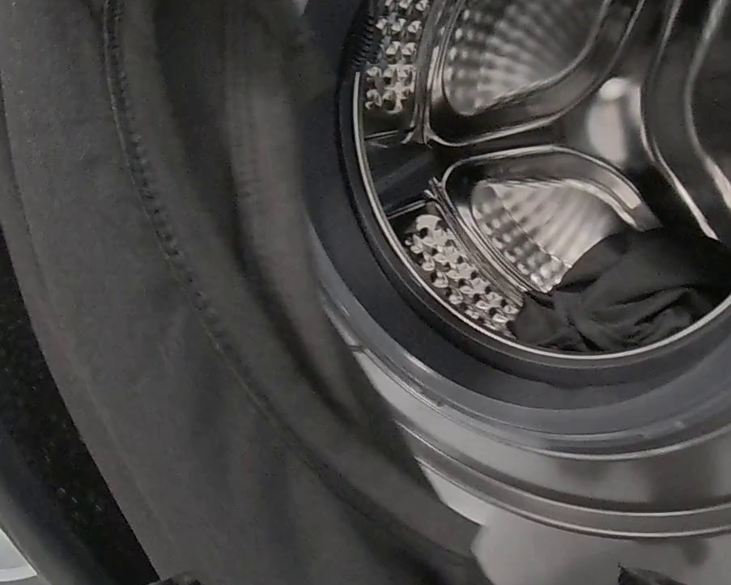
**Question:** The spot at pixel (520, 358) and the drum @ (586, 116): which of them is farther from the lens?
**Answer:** The drum @ (586, 116).

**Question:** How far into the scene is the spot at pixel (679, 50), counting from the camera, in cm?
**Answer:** 29.4 cm.

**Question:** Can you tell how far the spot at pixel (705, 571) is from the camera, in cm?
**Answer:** 15.8 cm.

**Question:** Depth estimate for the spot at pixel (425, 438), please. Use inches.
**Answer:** 12.3 in.

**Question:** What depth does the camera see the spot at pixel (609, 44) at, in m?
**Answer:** 0.335 m.

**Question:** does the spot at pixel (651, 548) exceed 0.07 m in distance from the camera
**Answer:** Yes.

